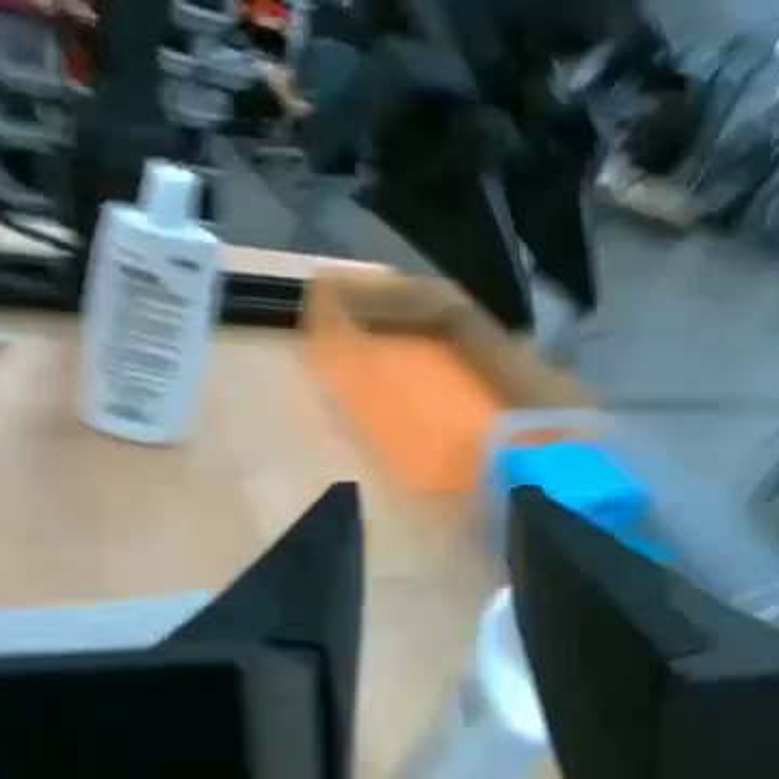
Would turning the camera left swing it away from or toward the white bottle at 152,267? Toward
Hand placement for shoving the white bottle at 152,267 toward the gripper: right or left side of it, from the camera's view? Left
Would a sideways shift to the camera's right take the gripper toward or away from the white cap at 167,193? Away from
